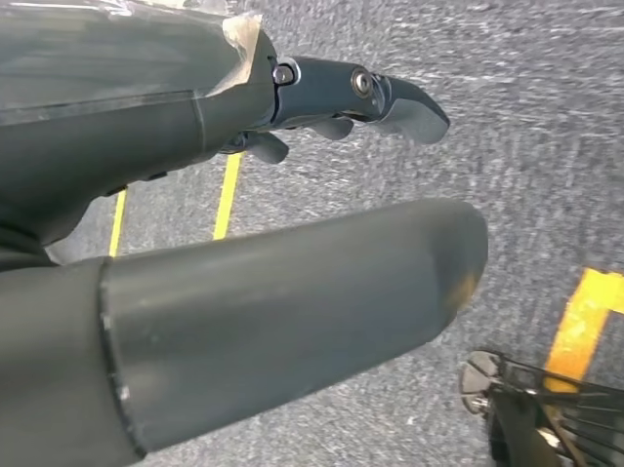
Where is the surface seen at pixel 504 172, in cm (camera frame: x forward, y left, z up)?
(39.9, -18.7, 6.0)

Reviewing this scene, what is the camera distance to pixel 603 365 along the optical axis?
1.143ft

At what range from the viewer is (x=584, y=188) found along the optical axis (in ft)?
1.18

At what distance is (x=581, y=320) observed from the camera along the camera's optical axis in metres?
0.36

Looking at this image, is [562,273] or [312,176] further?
[312,176]

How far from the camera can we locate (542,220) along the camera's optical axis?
37.8 centimetres

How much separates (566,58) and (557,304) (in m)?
0.23

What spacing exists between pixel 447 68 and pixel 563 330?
28.2cm

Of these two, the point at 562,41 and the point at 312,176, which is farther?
the point at 312,176

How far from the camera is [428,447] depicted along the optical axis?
0.45 m

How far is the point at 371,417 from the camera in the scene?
1.596 ft

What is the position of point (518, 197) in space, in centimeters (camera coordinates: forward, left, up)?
(39.1, -19.7, 3.5)

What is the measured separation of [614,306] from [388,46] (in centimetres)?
35.0

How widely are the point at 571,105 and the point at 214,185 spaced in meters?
0.49

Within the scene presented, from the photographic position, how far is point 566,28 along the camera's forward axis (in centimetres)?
36.7

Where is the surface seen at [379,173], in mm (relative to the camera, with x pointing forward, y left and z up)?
(479, -77, 69)

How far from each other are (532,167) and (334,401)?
0.35 metres

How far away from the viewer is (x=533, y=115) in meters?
0.38

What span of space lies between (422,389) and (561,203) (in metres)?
0.24

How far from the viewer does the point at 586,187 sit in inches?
14.07
